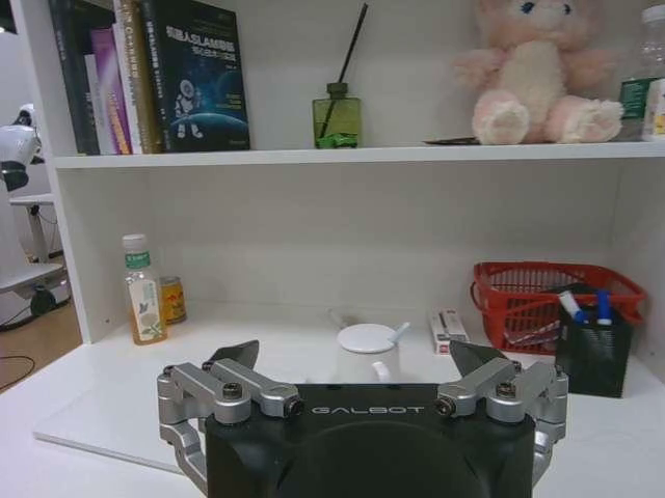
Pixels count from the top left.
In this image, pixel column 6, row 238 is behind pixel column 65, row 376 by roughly 195.6 centimetres.
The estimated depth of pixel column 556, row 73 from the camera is 61.4 centimetres.
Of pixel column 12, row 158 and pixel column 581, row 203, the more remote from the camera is pixel column 12, row 158.
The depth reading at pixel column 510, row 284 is 80.7 centimetres.
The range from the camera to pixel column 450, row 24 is 71.7 centimetres.
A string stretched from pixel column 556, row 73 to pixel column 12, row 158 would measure 332.3 centimetres.
